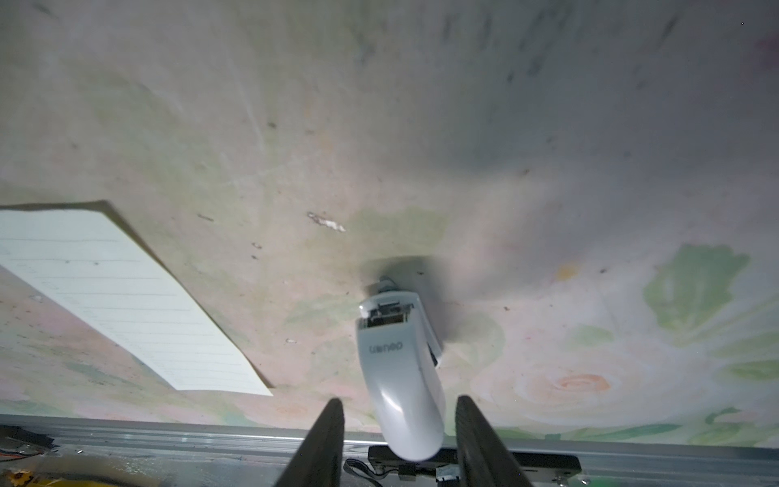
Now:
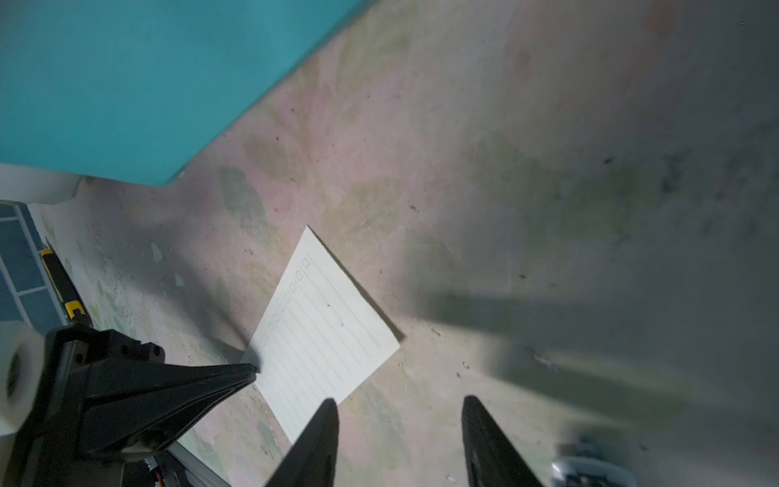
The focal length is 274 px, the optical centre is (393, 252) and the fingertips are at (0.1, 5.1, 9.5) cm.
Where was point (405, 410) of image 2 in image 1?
[219, 304]
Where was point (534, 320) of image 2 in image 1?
[305, 180]
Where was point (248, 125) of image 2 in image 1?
out of view
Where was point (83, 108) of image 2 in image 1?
out of view
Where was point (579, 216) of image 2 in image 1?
[310, 22]
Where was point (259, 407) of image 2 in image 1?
[50, 351]
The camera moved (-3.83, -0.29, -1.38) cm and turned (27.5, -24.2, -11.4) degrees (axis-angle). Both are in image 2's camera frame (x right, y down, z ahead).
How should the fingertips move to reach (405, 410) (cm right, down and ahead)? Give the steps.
Match in image 1: (219, 304)
Lens distortion: small
With the camera's turn undone = (219, 304) rotated by (-27.5, 24.2, 11.4) degrees = (318, 414)
Shift in x = 318 - 405 = -87 px
Pixels from centre = 318 - 393 = -75 px
Depth = (focal length * move right - pixels from centre * move ahead) / shift = (274 * (-3.83) - (-75) * (-1.38)) / (-87) = (-1049.42 - 103.5) / (-87) = -1152.92 / (-87) = 13.3 cm
Right of the camera ≈ 0.6 cm
Down from the camera ≈ 7.2 cm
From the fingertips = (right, down, depth) - fingertips = (0.6, 7.2, 13.3) - (0.1, 5.1, 9.5) = (0.5, 2.1, 3.8) cm
Between the fingers? no
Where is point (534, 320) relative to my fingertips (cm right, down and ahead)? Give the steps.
Match in image 1: (305, 180)
Lens distortion: small
With the camera's turn undone = (305, 180) rotated by (-27.5, 24.2, 11.4) degrees = (427, 312)
Shift in x = 427 - 534 = -107 px
Pixels from centre = 427 - 393 = 34 px
Depth = (focal length * move right - pixels from centre * move ahead) / shift = (274 * (-3.83) - 34 * (-1.38)) / (-107) = (-1049.42 - (-46.92)) / (-107) = -1002.5 / (-107) = 9.4 cm
Right of the camera = (x - centre x) * depth / focal length = (534 - 393) * 9.4 / 274 = 4.8 cm
Down from the camera = (y - centre y) * depth / focal length = (320 - 252) * 9.4 / 274 = 2.3 cm
From the fingertips = (right, down, depth) - fingertips = (4.8, 2.3, 9.4) - (0.1, 5.1, 9.5) = (4.7, -2.8, -0.1) cm
Between the fingers? no
